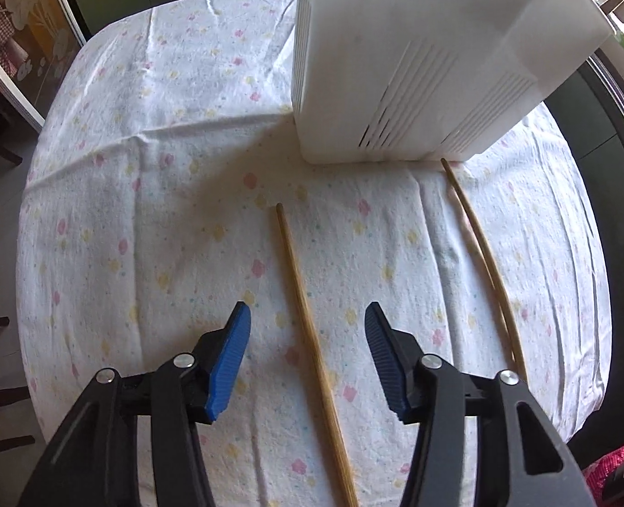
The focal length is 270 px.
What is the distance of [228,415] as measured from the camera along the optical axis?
0.407 ft

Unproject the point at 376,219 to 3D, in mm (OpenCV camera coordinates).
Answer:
(38, -20, 156)

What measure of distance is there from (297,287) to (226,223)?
0.172ft

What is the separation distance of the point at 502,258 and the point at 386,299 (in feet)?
0.331

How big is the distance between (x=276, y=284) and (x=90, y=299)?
11.8 cm

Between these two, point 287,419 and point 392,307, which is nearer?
point 287,419

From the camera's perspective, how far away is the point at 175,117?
0.516 ft

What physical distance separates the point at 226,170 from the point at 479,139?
0.162m

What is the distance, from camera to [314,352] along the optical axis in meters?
0.137

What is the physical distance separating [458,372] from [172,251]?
146 millimetres

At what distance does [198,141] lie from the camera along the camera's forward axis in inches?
6.10

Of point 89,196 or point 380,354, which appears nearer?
point 380,354

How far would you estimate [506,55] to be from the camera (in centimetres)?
6.8

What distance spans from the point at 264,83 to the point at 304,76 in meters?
0.092

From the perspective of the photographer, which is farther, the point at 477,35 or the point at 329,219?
the point at 329,219

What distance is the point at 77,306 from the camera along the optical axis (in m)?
0.123

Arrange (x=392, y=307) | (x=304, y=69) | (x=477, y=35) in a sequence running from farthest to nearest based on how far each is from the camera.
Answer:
(x=392, y=307) > (x=304, y=69) > (x=477, y=35)

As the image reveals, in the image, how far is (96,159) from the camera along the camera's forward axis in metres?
0.143

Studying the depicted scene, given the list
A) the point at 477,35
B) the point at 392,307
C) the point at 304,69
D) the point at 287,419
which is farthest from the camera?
the point at 392,307

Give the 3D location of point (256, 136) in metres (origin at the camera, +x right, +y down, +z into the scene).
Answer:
(-0.035, -0.074, 0.160)

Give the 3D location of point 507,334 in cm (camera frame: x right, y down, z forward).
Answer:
(13.9, 5.9, 15.3)

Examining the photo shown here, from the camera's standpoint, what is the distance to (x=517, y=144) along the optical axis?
193 mm

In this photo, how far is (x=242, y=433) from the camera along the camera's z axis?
123mm
